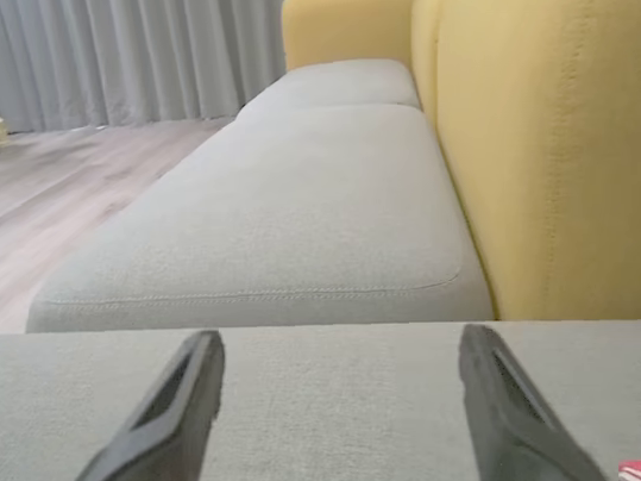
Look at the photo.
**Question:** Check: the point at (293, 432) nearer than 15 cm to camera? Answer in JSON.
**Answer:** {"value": false}

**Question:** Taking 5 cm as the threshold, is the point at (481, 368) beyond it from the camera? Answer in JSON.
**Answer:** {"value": true}

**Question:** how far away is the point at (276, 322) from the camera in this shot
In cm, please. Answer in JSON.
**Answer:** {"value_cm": 64.5}

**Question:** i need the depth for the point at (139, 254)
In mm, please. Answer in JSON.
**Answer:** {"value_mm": 737}

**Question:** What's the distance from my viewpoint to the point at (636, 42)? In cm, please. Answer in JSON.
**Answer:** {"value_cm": 48.1}

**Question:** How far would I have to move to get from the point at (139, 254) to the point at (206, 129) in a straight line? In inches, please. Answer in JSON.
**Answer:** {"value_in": 116.0}

